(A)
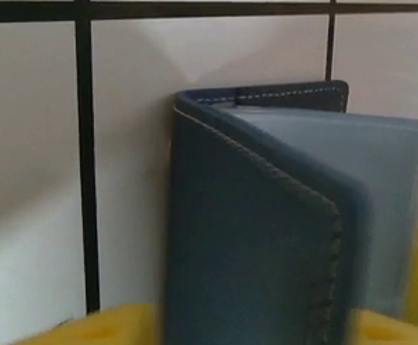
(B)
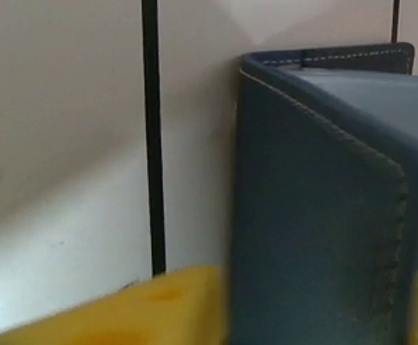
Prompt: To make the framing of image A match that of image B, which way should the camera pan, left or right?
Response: left

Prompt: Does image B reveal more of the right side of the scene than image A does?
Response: no

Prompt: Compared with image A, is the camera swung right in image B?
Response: no

